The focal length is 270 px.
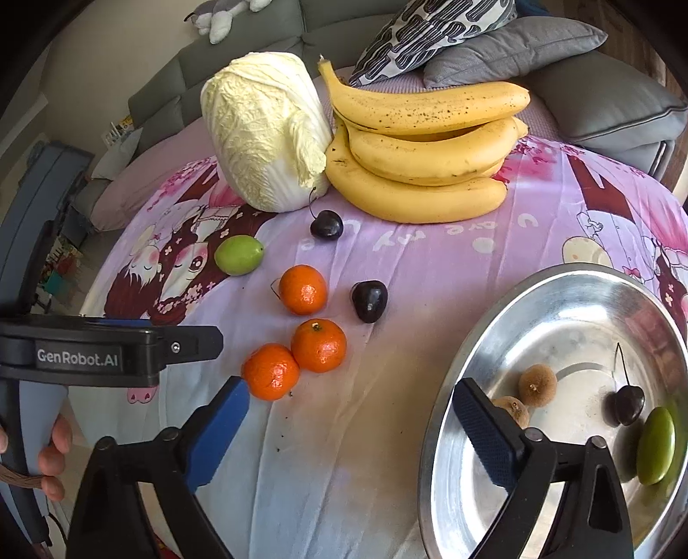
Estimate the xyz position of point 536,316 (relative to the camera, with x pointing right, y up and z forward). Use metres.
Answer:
(0.118, -0.009, 0.136)

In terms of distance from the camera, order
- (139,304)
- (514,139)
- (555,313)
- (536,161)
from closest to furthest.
1. (555,313)
2. (514,139)
3. (536,161)
4. (139,304)

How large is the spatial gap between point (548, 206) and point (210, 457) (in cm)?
29.5

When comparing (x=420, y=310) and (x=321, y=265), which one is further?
(x=321, y=265)

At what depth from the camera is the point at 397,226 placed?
0.216m

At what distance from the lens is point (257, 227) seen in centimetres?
26.5

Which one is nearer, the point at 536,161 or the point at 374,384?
the point at 374,384

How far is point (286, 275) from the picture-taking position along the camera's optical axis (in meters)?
0.181

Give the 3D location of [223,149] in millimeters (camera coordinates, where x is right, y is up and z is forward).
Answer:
(-101, 124, 172)

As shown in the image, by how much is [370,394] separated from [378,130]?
194 mm

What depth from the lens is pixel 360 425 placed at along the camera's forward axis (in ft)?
0.486

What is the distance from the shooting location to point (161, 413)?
0.185m

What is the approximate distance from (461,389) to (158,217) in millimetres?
485

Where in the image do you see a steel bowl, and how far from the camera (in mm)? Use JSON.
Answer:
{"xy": [571, 296], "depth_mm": 130}

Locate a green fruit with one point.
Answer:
(655, 445)

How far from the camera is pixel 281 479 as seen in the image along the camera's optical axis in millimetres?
140

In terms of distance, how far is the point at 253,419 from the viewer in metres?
0.165

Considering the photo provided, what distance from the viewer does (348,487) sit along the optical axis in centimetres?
12.9

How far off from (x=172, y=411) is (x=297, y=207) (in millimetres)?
229

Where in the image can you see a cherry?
[628, 404]

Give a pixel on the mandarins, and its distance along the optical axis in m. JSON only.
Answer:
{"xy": [271, 372], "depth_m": 0.153}
